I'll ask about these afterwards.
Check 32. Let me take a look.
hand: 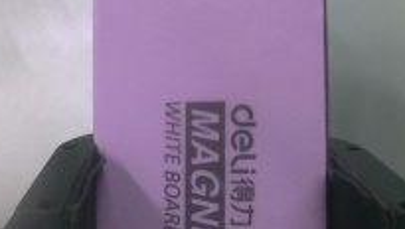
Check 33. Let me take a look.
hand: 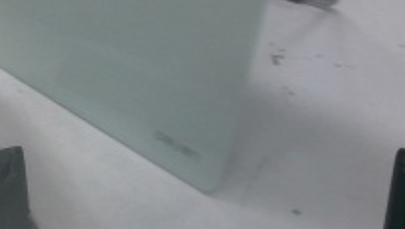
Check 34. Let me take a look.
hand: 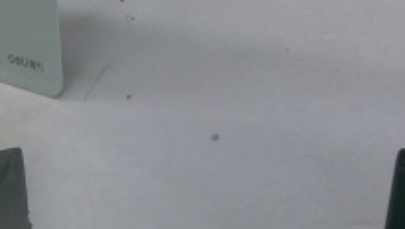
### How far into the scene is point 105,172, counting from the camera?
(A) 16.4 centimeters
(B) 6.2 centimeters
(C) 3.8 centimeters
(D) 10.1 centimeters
A

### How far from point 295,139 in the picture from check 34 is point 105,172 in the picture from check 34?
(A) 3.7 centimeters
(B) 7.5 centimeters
B

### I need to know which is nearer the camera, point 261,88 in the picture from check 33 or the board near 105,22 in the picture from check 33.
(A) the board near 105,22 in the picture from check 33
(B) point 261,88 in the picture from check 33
A

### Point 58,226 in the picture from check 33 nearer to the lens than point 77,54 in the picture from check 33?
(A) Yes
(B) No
A

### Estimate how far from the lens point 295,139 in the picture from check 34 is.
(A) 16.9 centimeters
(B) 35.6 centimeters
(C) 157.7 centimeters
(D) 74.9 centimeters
A

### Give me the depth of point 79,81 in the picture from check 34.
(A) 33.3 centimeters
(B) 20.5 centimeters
B

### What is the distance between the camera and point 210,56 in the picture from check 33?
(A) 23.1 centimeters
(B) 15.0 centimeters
B

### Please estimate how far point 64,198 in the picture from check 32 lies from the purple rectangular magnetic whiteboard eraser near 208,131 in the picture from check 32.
2.9 centimeters

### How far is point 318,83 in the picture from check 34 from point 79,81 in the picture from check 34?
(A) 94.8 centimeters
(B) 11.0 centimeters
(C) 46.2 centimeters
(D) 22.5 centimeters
B

